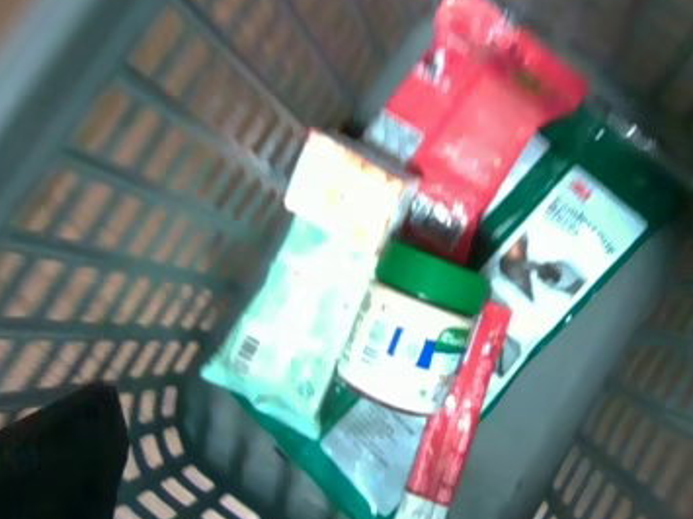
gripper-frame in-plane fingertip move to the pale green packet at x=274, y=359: 8.9 centimeters to the left, then 18.7 centimeters down
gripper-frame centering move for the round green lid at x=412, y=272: 0.4 centimeters to the left, then 11.5 centimeters down
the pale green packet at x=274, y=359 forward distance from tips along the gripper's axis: 23.2 centimeters
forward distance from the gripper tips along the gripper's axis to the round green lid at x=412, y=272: 21.9 centimeters
